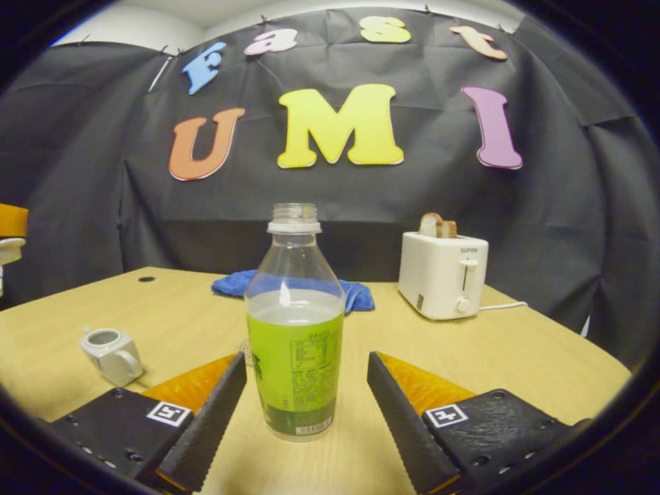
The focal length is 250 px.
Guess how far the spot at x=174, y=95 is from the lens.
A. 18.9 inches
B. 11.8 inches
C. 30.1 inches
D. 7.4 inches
C.

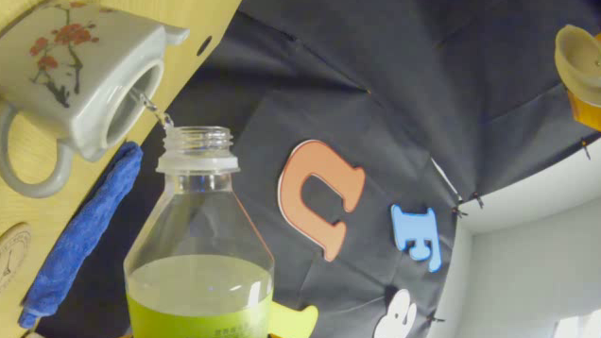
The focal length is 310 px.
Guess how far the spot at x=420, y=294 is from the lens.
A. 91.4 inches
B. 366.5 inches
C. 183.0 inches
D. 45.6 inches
D.

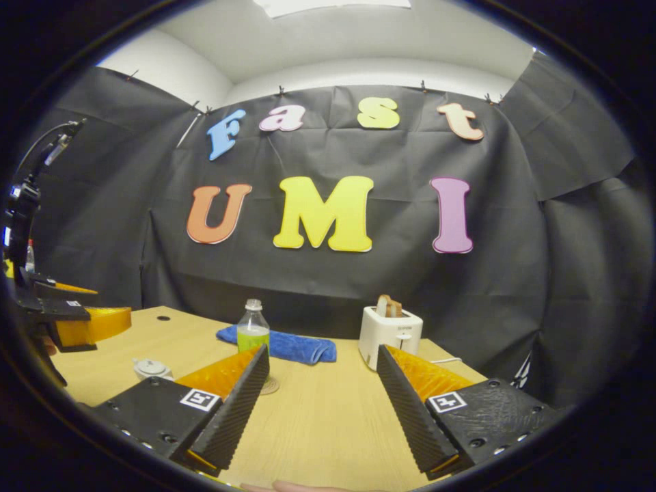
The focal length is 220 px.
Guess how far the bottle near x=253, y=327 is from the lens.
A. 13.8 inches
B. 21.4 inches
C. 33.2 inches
A.

